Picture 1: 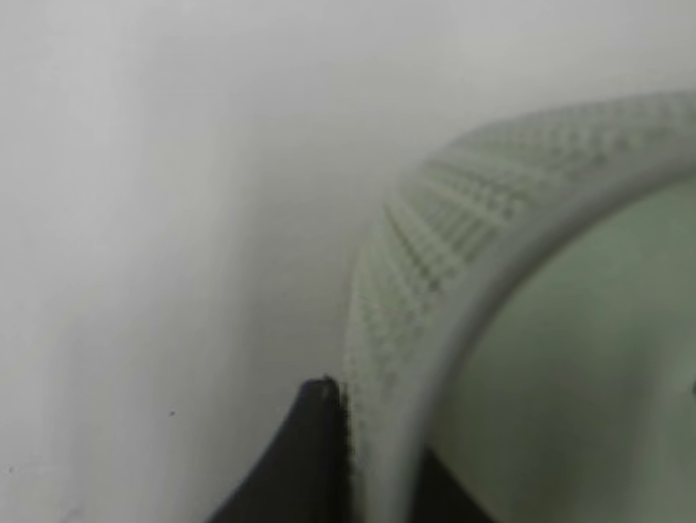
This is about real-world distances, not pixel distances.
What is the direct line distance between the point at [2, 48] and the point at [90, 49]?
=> The distance from the point at [2, 48] to the point at [90, 49] is 22 mm.
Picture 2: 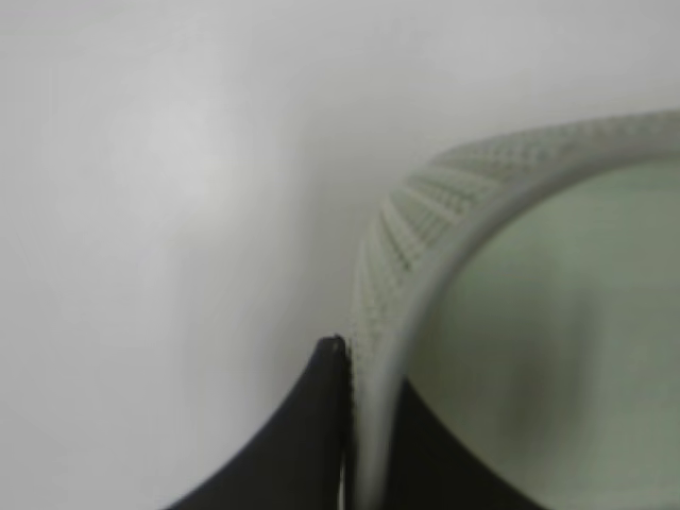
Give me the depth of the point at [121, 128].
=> The distance between the lens and the point at [121, 128] is 226 mm.
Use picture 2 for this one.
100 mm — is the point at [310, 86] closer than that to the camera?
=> No
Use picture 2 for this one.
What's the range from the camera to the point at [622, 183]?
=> Relative to the camera, the point at [622, 183] sits at a depth of 172 mm.
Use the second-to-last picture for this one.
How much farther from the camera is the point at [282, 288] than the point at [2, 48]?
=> Along the optical axis, the point at [282, 288] is offset behind the point at [2, 48] by 28 mm.
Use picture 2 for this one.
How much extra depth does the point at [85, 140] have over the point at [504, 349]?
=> The depth of the point at [85, 140] exceeds that of the point at [504, 349] by 42 mm.
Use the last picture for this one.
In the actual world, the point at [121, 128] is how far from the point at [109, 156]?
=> The point at [109, 156] lies at a distance from the point at [121, 128] of about 13 mm.
